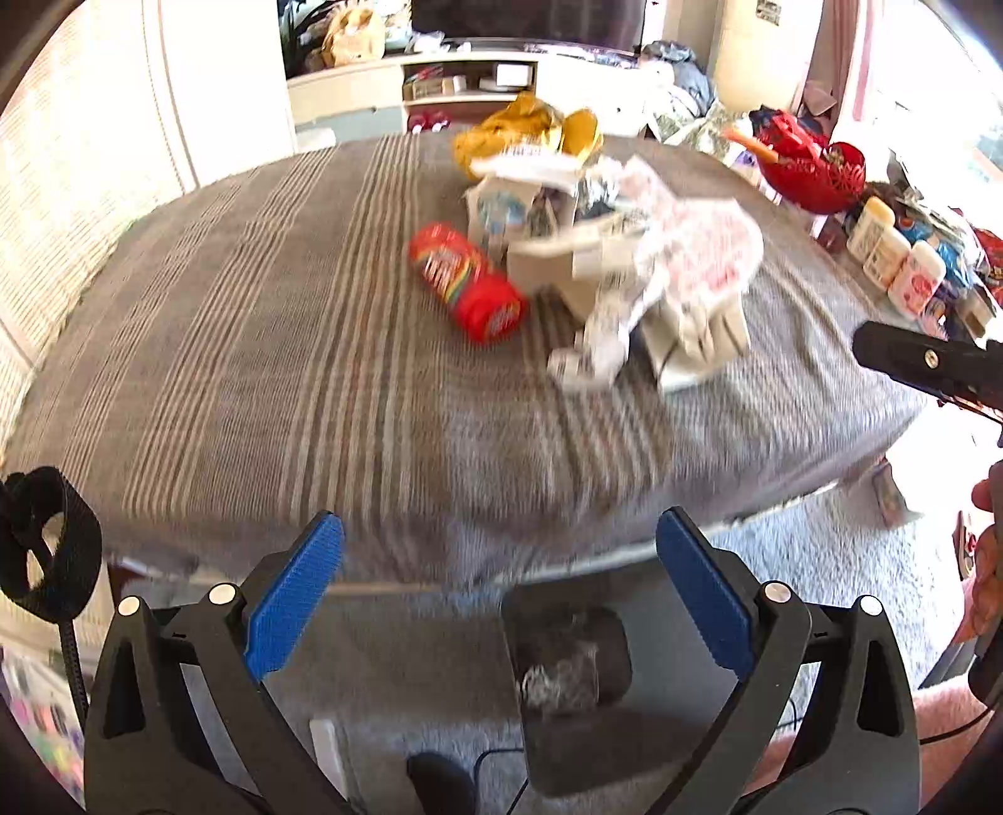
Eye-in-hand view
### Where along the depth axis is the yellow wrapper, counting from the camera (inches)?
In this image, the depth of the yellow wrapper is roughly 10.0 inches.

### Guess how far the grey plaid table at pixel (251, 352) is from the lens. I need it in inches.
From the lens, the grey plaid table is about 7.9 inches away.

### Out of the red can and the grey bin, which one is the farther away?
When the red can and the grey bin are compared by camera distance, the farther is the grey bin.

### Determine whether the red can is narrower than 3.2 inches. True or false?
True

